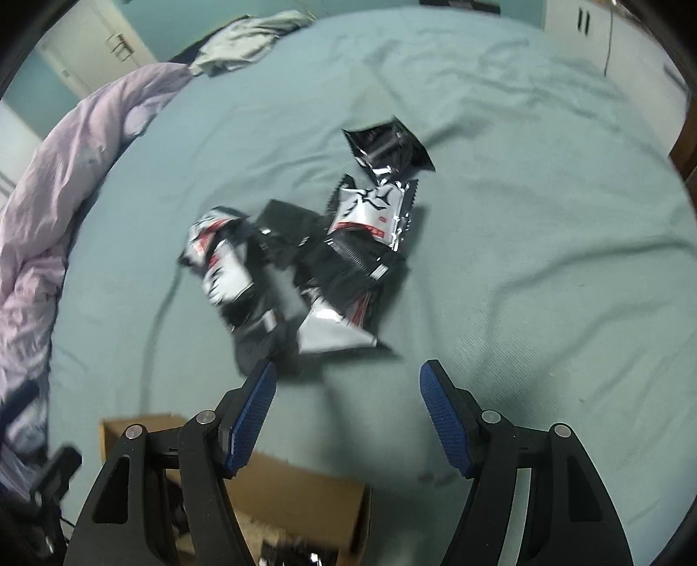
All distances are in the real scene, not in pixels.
| spatial distance the point at (476, 341) to the point at (554, 171) | 0.17 m |
| depth of the point at (393, 110) | 0.23 m |
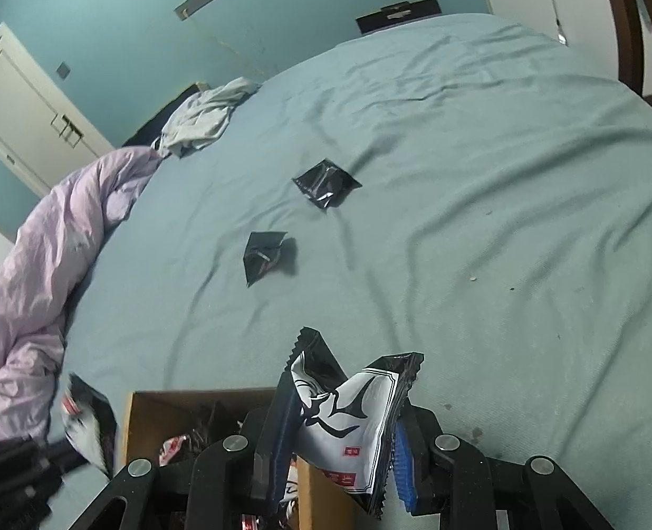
| spatial distance the point at (421, 336) to the point at (547, 244) | 0.13 m |
| depth of the point at (537, 229) | 0.23 m |
